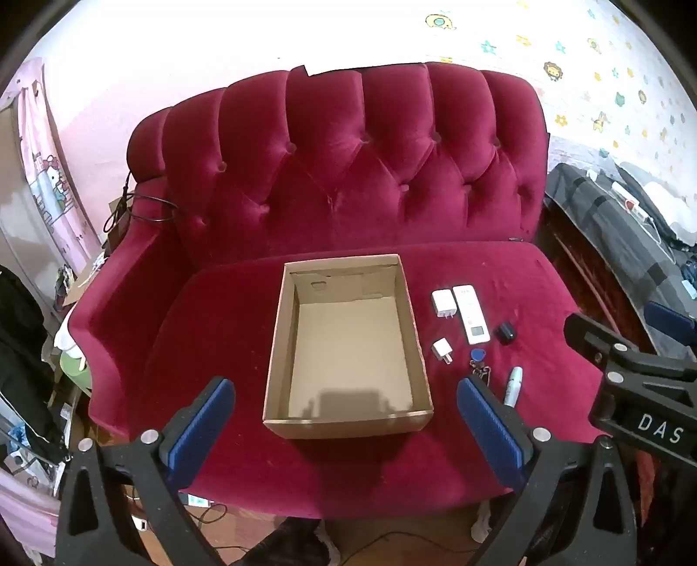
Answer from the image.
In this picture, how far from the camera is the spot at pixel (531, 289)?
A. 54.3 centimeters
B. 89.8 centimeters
A
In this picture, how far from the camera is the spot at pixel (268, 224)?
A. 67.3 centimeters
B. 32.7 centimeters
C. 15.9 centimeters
A
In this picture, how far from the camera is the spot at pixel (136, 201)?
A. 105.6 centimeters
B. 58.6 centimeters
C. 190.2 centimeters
B
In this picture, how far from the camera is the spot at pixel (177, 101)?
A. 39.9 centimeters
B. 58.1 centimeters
B
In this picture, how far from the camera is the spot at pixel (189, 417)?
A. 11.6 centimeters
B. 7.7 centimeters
B
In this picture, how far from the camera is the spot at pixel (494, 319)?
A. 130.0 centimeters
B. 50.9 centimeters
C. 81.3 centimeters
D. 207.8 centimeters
B
